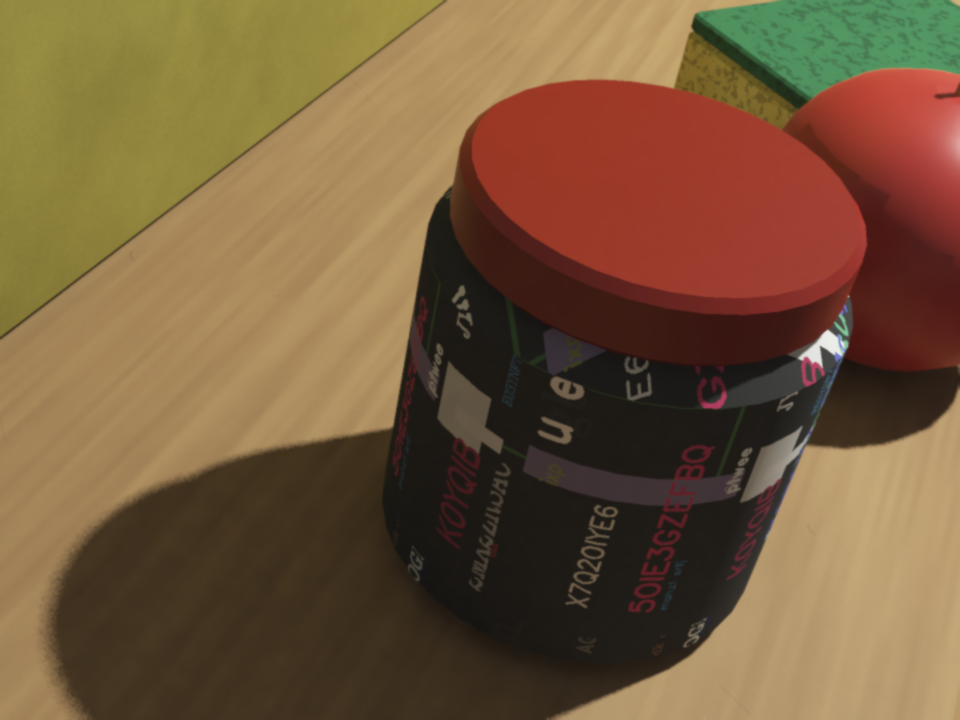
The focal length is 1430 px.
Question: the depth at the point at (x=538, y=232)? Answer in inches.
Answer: Approx. 9.6 inches

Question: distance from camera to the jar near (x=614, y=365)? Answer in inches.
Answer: Approx. 9.7 inches

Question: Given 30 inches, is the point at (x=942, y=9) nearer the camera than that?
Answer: Yes

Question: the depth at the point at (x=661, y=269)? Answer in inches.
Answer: Approx. 9.5 inches

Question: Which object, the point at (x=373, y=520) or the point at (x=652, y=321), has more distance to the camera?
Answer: The point at (x=373, y=520)

